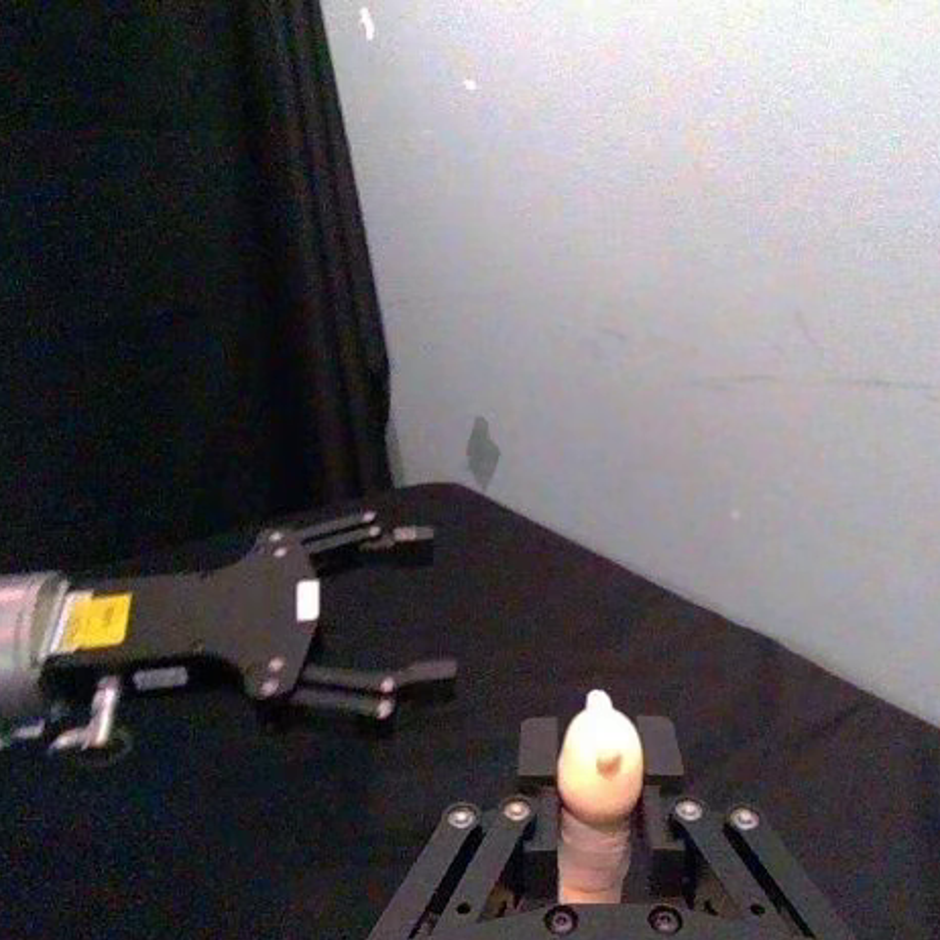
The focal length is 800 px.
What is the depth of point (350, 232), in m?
0.88
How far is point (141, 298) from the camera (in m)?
0.84
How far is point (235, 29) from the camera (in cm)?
83.5
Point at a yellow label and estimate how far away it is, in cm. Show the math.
Position in the image: (96, 619)
Edges: (67, 622), (130, 620)
Apparent size = sqrt((130 - 67)^2 + (622 - 620)^2) = 63 px
Actual size ≈ 2.3 cm
Distance = focal length * actual size / apparent size = 800 * 2.3 / 63 = 29.2 cm
